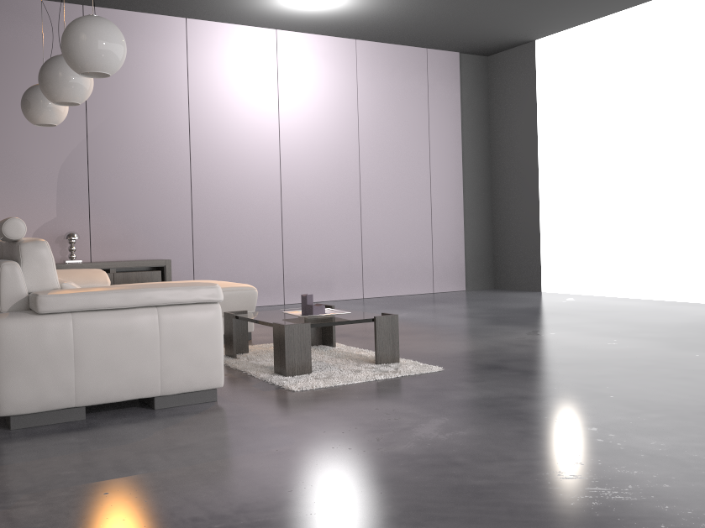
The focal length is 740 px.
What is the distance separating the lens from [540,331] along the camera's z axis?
541 centimetres

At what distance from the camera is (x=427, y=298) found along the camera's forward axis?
332 inches

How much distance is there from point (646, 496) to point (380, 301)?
6181 mm

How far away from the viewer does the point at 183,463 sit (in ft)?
8.07

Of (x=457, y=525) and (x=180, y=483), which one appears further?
(x=180, y=483)

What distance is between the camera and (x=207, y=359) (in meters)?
3.33

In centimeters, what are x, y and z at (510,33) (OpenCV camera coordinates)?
(181, -264, 844)

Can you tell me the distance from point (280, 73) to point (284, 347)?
16.1 feet

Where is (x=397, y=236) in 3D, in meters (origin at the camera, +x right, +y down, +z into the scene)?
(0.53, -0.33, 8.84)

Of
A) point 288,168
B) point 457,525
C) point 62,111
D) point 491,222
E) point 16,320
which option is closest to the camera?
point 457,525

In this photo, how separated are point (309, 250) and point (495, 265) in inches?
105

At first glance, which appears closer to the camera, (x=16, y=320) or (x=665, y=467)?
(x=665, y=467)

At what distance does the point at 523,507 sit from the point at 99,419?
1.88 m

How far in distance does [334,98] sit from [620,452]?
655cm

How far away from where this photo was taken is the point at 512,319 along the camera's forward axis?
6.19 meters

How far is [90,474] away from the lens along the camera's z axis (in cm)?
238

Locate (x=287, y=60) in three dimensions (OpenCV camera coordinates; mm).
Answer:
(-709, -2230, 8107)

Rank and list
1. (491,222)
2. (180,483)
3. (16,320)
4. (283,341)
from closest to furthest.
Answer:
1. (180,483)
2. (16,320)
3. (283,341)
4. (491,222)

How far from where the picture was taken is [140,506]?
2.08m

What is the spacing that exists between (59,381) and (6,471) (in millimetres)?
619

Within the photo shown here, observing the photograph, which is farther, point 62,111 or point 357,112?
point 357,112

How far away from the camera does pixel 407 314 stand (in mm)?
6814

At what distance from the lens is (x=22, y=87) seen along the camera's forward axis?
268 inches
